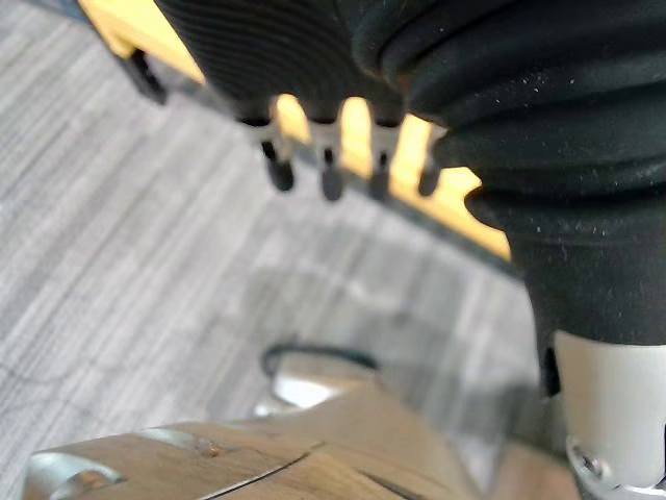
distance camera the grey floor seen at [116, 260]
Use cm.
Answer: ~49.0 centimetres
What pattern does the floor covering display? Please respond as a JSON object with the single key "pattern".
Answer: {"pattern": "striped"}
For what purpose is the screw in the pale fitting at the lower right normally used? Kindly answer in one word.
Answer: Fastening
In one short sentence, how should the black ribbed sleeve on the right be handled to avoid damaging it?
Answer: It should be kept away from sharp edges and not pinched or overstretched.
